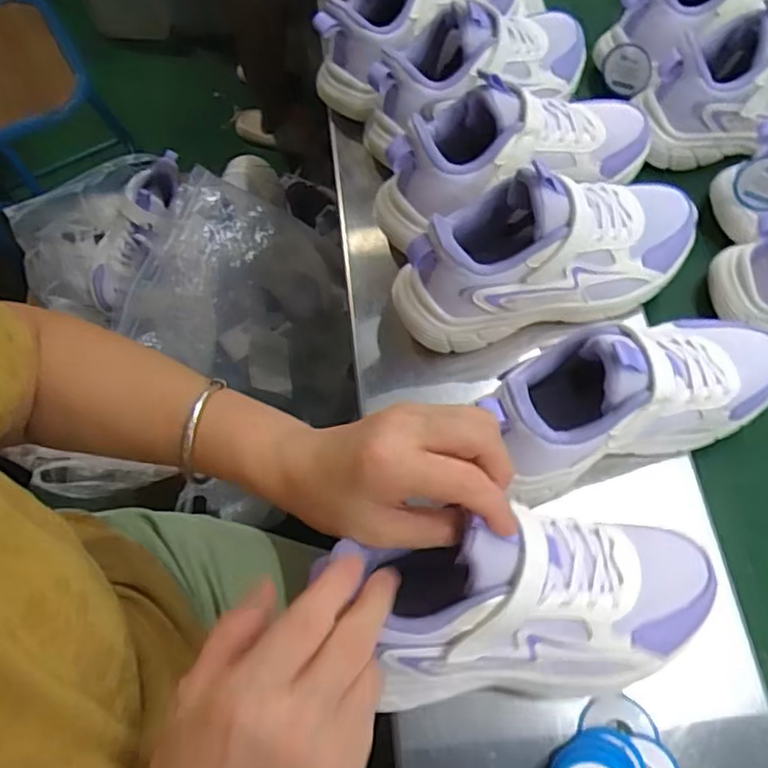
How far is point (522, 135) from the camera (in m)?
0.461
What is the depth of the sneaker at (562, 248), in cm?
46.4
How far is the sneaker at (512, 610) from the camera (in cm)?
34.2
